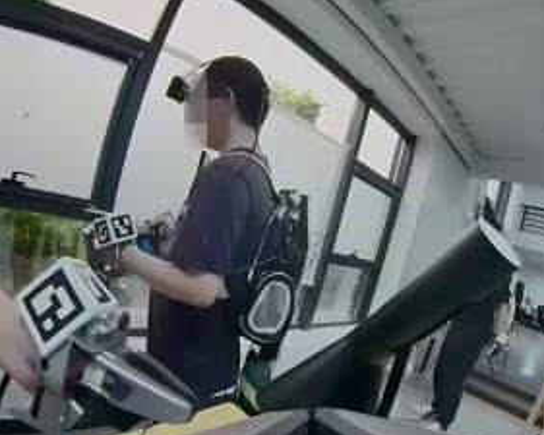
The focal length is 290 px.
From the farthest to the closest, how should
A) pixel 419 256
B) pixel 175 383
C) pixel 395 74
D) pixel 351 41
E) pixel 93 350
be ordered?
pixel 419 256 > pixel 395 74 > pixel 351 41 > pixel 175 383 > pixel 93 350

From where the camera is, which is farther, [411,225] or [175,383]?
[411,225]

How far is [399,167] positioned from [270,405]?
3.208 m

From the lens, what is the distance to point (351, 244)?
2776 mm

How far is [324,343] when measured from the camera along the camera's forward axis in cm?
224.0

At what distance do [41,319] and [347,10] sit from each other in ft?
7.508

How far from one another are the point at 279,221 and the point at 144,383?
1.903 feet

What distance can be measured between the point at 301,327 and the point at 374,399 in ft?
7.753

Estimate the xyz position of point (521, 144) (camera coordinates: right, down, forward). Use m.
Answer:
(2.839, -0.976, 2.712)

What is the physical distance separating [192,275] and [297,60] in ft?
6.507

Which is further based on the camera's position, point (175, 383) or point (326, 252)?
point (326, 252)

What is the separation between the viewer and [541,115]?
2.073 m

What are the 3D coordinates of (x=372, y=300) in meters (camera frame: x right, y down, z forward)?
(1.100, 0.900, 2.989)

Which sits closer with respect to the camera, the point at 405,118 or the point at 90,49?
the point at 90,49

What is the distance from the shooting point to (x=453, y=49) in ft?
6.395

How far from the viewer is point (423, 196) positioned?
2.843 metres

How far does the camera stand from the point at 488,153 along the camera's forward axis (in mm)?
3340

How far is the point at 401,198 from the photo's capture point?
3029 millimetres

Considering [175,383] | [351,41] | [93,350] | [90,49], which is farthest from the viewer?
[351,41]

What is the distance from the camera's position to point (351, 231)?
2.743 meters

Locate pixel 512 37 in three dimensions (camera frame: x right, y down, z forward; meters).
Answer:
(1.581, -1.331, 1.519)

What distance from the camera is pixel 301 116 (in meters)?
2.224

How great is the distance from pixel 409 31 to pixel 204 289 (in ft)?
7.958
